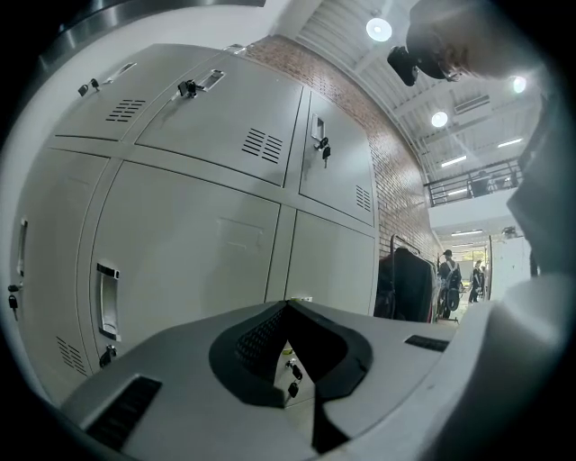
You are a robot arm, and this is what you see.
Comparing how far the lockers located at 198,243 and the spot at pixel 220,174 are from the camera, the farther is the spot at pixel 220,174.
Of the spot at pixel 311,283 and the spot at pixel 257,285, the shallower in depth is the spot at pixel 257,285.
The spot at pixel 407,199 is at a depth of 1.843m.
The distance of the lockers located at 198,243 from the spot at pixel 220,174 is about 0.103m.
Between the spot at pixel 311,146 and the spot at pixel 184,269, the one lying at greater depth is the spot at pixel 311,146.
